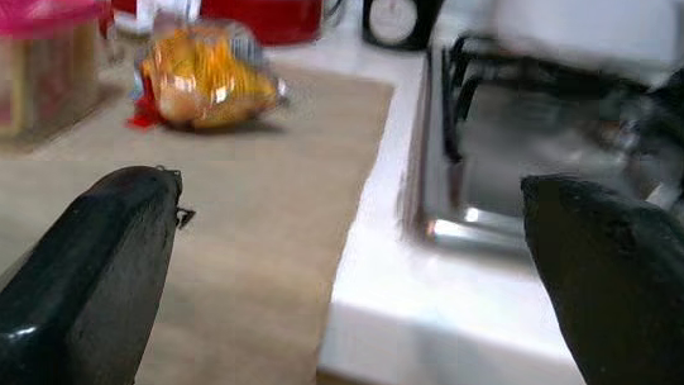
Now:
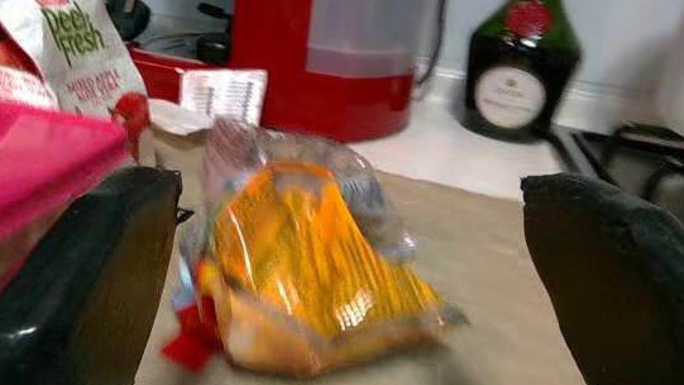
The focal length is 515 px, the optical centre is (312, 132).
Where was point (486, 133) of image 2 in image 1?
[378, 46]
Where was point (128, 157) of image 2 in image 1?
[103, 17]
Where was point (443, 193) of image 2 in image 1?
[323, 74]
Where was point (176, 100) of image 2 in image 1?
[133, 12]
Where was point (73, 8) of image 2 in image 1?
out of view
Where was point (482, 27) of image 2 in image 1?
out of view
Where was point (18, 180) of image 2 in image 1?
[49, 13]
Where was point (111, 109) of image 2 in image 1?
hidden
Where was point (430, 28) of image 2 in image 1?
out of view
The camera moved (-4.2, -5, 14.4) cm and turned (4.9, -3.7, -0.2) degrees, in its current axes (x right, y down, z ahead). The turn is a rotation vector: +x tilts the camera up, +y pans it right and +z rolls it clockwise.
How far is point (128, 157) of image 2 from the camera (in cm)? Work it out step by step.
Same point in image 1: (103, 17)
Lens distortion: small
With the camera's turn undone = (103, 17) rotated by (-4.9, 3.7, 0.2) degrees = (144, 64)
Parallax in y = 64 - 157 = -93 px
Pixels from centre = 64 - 132 = -68 px
Depth = (focal length · move down - pixels from centre · move ahead) / parallax = (515 · (-5) - (-68) · 14.4) / (-93) = (-2575 - (-979.2)) / (-93) = -1595.8 / (-93) = 17.2 cm
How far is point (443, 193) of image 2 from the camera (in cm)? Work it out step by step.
Same point in image 1: (323, 74)
Lens distortion: small
With the camera's turn undone = (323, 74) rotated by (-4.9, 3.7, 0.2) degrees = (356, 118)
Parallax in x = 356 - 443 = -87 px
Pixels from centre = 356 - 312 = 44 px
Depth = (focal length · move right - pixels from centre · move ahead) / parallax = (515 · (-4.2) - 44 · 14.4) / (-87) = (-2163 - 633.6) / (-87) = -2796.6 / (-87) = 32.1 cm
